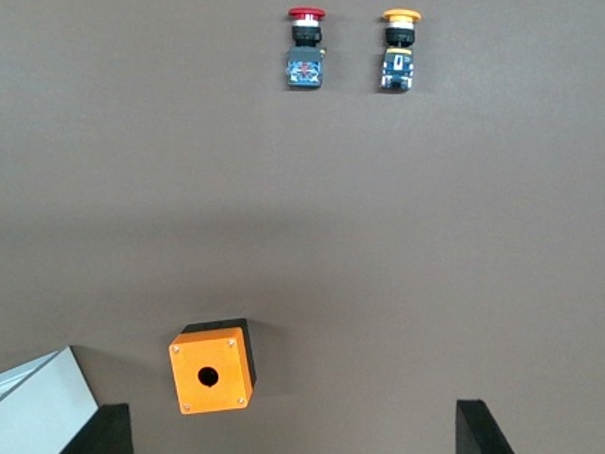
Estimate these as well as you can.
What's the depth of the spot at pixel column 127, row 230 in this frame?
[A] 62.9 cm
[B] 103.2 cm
[A]
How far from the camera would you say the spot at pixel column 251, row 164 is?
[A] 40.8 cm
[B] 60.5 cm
[B]
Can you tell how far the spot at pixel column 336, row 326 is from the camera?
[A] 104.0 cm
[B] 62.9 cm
[B]
